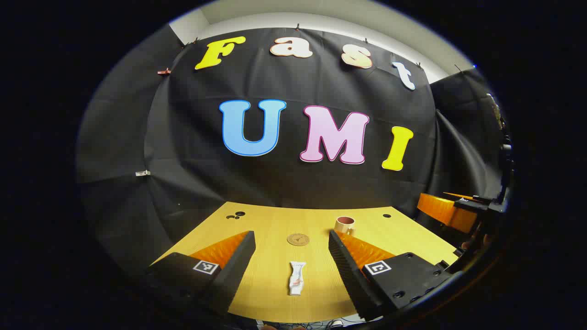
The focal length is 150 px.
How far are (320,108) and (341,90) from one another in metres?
0.177

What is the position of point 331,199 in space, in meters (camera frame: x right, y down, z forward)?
(0.219, 0.200, 0.812)

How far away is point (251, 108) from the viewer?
640 millimetres

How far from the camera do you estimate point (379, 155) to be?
29.12 inches

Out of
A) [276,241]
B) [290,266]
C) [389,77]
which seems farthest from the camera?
[389,77]

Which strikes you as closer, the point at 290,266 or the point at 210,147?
the point at 290,266

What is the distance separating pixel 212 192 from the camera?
0.774 meters

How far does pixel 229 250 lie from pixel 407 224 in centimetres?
93.0

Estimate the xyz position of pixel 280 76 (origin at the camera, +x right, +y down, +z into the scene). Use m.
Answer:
(-0.063, -0.525, 0.603)

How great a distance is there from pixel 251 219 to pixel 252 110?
0.603 meters

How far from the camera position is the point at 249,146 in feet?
2.276

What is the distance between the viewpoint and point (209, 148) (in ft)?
2.247

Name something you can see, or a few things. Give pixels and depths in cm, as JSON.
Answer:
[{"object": "white toothpaste tube", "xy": [296, 277], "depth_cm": 31.1}, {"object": "beige cup", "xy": [344, 224], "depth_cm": 49.2}, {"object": "wooden desktop", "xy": [270, 224], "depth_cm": 63.0}, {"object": "round brown coaster", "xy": [298, 239], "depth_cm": 53.2}]

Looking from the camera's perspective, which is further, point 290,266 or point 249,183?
point 249,183

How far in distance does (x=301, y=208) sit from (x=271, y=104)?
668 millimetres

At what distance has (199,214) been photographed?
72.5 centimetres

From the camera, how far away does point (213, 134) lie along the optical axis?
663 millimetres

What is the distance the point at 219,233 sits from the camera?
49.1 cm
